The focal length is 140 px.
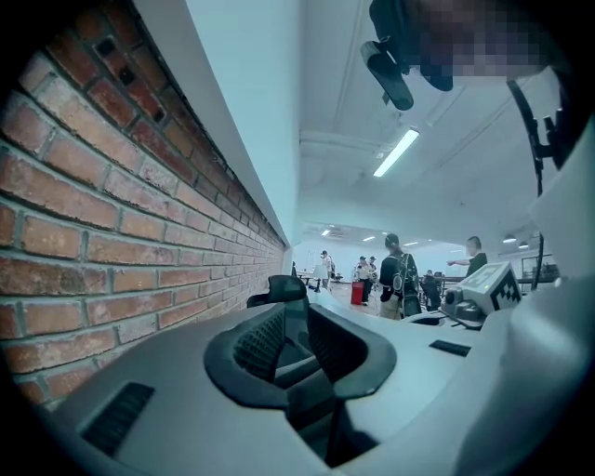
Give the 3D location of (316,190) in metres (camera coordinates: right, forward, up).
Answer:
(0.440, 3.182, 1.074)

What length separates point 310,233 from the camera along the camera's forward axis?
4.630 meters

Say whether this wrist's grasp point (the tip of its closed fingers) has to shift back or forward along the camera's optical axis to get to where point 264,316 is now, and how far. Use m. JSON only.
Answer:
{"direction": "back", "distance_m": 0.023}

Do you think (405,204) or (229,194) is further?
(405,204)

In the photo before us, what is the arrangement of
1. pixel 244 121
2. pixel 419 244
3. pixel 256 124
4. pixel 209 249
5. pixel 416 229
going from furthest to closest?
1. pixel 419 244
2. pixel 416 229
3. pixel 209 249
4. pixel 256 124
5. pixel 244 121

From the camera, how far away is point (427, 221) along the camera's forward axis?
2.995 metres

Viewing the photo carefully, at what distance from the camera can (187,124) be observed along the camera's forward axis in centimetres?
25.4

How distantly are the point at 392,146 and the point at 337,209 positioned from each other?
176.2 cm

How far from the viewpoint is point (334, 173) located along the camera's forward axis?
2.810 metres

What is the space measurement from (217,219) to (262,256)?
2.672 ft

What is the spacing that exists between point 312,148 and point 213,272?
2.408 meters

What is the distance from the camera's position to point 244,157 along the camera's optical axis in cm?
40.6

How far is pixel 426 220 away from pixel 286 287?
4.198 m

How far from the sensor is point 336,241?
4.557 metres

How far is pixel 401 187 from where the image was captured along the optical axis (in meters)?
2.985

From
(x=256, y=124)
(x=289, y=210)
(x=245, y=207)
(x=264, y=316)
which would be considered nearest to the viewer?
(x=264, y=316)

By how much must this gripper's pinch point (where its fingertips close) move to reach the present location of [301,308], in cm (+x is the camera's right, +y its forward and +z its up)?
(2.0, 80.4, -45.1)

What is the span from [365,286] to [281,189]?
147.96 inches

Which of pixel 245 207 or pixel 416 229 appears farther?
pixel 416 229

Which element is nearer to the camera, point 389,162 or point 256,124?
point 256,124

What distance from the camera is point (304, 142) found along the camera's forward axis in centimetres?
179.1

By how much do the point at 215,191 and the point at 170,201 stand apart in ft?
0.655

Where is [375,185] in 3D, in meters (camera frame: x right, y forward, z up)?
(1.920, 3.125, 1.256)

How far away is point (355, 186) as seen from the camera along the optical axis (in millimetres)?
3148

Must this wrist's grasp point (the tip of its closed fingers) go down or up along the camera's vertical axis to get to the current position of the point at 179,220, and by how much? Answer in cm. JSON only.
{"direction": "up", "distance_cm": 9.5}

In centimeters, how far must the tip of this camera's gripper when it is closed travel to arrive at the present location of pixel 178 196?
40.7

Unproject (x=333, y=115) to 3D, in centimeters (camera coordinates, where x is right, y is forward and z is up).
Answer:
(48.6, 154.6, 164.8)
